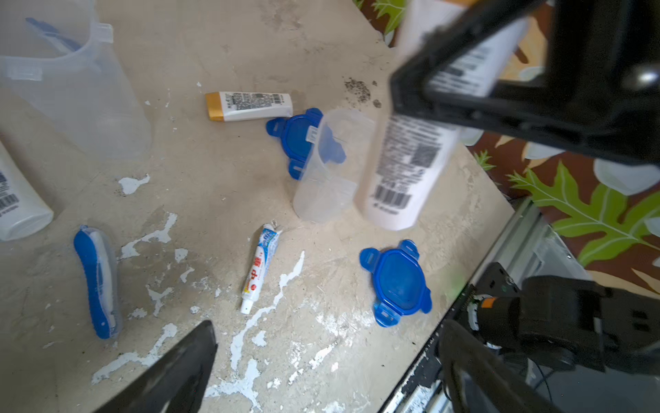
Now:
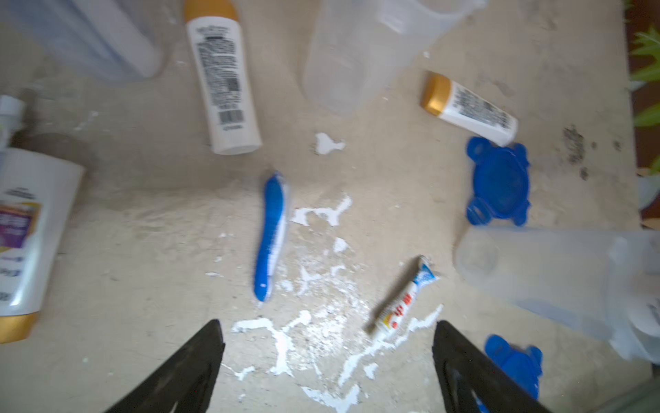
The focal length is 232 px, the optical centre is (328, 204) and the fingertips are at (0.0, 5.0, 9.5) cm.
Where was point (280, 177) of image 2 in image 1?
[86, 229]
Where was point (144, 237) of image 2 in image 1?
out of view
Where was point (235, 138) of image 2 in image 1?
[14, 218]
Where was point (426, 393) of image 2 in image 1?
[325, 328]
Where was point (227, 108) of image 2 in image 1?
out of view
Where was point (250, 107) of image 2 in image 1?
[26, 189]
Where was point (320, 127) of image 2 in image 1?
[120, 174]
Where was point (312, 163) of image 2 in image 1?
[124, 204]
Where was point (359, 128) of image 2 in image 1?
[160, 158]
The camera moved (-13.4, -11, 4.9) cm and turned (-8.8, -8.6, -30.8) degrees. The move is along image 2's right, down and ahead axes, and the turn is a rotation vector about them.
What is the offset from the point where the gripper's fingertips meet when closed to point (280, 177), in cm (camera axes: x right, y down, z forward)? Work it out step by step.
In image 1: (86, 229)
Lens distortion: small
With the camera's turn undone = (86, 229) rotated by (8.8, 8.6, 30.8) degrees = (169, 87)
Disparity in x = 169 - 280 = -111 px
Pixels from centre = 169 - 328 = -159 px
Depth = (focal length × move right - pixels from centre × move ahead) / disparity = (232 × (-13.4) - (-159) × 4.9) / (-111) = (-3108.8 - (-779.1)) / (-111) = -2329.7 / (-111) = 21.0 cm
Right of the camera ≈ -4.3 cm
Down from the camera ≈ -2.3 cm
Offset = (right, down, depth) - fingertips = (-4.3, -2.3, 21.0) - (0.0, 5.0, 9.5) = (-4.3, -7.3, 11.5) cm
Would closing now pinch that exact spot? no
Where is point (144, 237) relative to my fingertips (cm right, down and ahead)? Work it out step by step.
In image 1: out of view, so can't triangulate
Depth by eye ≈ 19.0 cm
Right of the camera ≈ -15.1 cm
Down from the camera ≈ 2.5 cm
Offset = (right, down, depth) - fingertips = (-15.1, 2.5, 19.0) - (0.0, 5.0, 9.5) = (-15.1, -2.5, 9.5) cm
Would closing now pinch that exact spot? no
